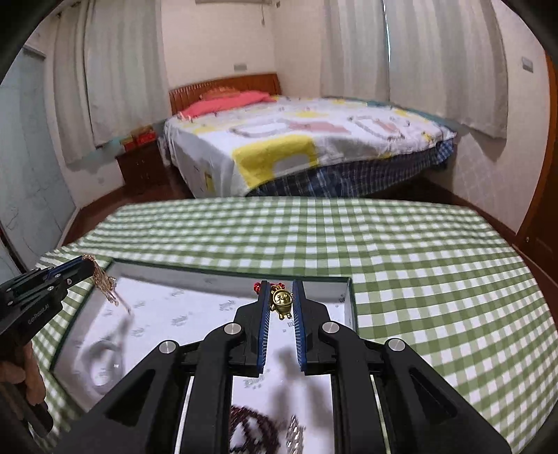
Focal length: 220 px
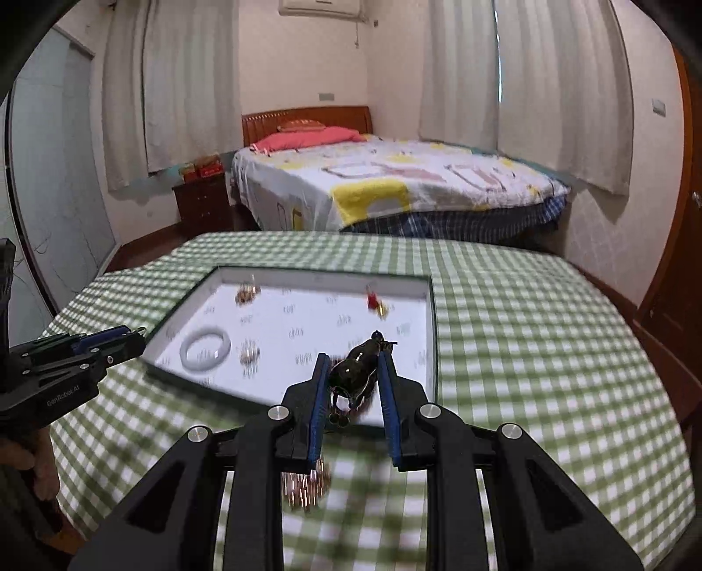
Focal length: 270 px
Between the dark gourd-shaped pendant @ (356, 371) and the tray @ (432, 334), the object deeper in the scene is the tray.
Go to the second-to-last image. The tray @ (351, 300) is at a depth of 0.18 metres.
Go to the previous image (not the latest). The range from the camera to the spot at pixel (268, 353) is 0.18 metres.
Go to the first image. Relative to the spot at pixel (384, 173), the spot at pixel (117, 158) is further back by 0.77 metres.
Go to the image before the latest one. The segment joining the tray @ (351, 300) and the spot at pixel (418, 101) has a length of 1.57 metres.
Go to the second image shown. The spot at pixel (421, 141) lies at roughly 2.02 metres from the camera.
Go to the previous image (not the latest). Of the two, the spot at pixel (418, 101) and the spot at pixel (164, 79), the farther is the spot at pixel (164, 79).
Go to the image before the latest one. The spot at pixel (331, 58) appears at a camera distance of 1.43 metres.
